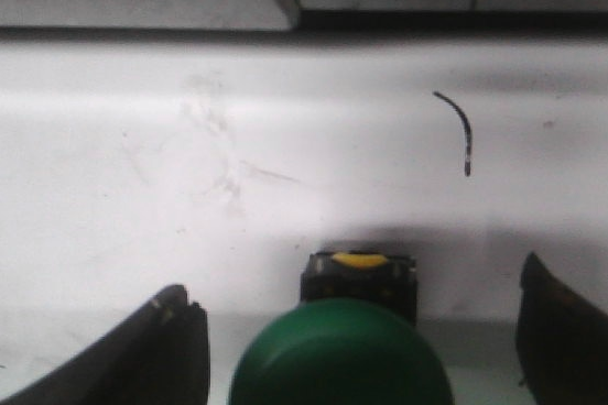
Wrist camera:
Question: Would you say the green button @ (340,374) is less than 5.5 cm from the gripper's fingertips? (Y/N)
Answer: Y

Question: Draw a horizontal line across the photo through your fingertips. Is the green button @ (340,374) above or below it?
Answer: below

